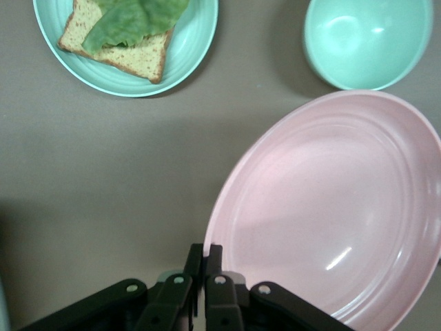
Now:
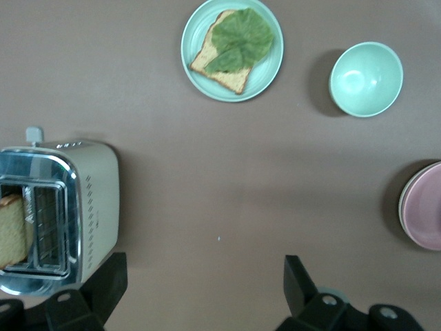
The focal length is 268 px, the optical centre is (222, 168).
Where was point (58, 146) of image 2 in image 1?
out of view
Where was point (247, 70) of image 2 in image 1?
[162, 39]
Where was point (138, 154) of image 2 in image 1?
[15, 202]
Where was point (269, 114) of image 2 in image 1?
[213, 107]
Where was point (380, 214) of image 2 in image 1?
hidden
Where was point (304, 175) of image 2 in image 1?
hidden
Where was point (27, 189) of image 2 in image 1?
out of view
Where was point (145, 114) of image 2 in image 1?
[11, 136]
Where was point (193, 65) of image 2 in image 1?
[64, 42]
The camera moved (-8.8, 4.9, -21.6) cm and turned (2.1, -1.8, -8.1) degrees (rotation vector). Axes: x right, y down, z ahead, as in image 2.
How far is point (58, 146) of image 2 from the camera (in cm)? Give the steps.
In image 1: out of view, so can't triangulate
Estimated depth ≈ 45.1 cm
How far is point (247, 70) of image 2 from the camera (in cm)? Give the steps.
In image 1: (162, 39)
Lens distortion: small
With the camera's turn undone = (162, 39) rotated by (-2.1, 1.8, 8.1) degrees = (189, 45)
Disparity in x = 189 − 247 = -58 px
Pixels from centre = 189 − 222 = -33 px
Depth = (focal length × move right − pixels from centre × move ahead) / disparity = (268 × (-8.8) − (-33) × (-21.6)) / (-58) = (-2358.4 − 712.8) / (-58) = -3071.2 / (-58) = 53.0 cm
